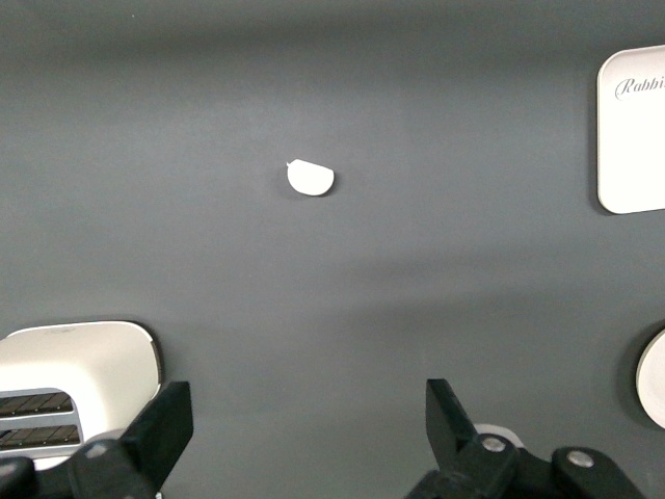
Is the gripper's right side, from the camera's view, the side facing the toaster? no
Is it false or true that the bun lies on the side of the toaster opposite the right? false
